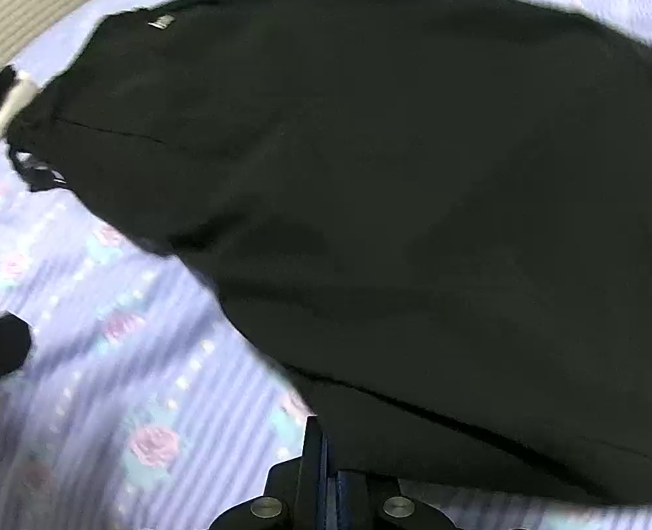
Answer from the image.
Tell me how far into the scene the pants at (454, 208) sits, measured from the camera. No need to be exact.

13 cm

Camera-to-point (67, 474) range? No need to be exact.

13 cm

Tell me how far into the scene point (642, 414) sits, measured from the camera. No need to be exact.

8 cm

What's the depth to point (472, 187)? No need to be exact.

13 cm

